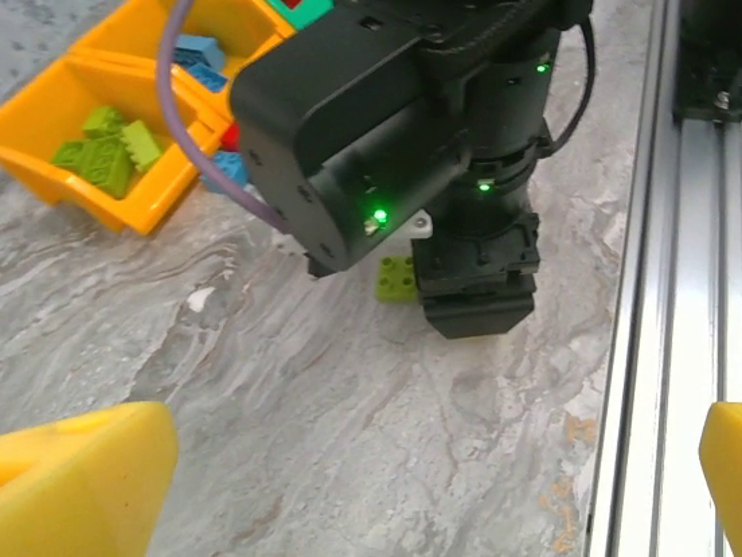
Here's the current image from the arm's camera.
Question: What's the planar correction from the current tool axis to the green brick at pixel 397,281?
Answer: Left: 0.026 m, then down: 0.114 m.

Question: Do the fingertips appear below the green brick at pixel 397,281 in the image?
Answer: Yes.

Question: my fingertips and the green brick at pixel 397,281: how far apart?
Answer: 0.272 m.

